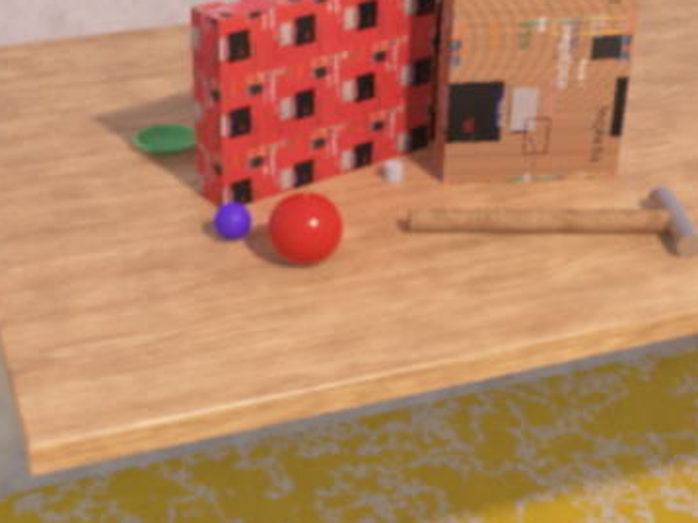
Prompt: Is the ball at [232, 220] more distant from the camera than 50 centimetres?
1) No
2) Yes
Response: 2

Prompt: Is the box at [312, 80] more distant from the camera than 79 centimetres?
1) Yes
2) No
Response: 1

Prompt: Is the hammer at [570, 220] more distant from the camera than 70 centimetres?
1) Yes
2) No
Response: 1

